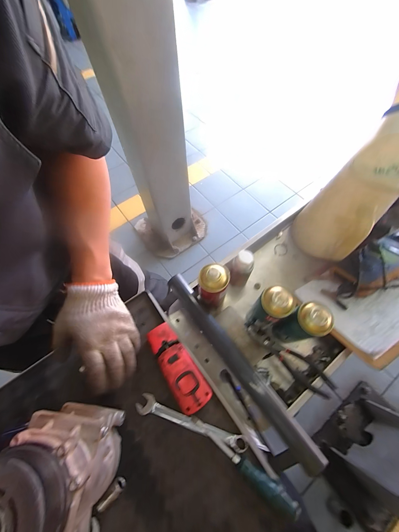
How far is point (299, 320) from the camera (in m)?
0.41
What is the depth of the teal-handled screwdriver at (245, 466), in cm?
33.4
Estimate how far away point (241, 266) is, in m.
0.50
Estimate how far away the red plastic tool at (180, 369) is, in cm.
40.0
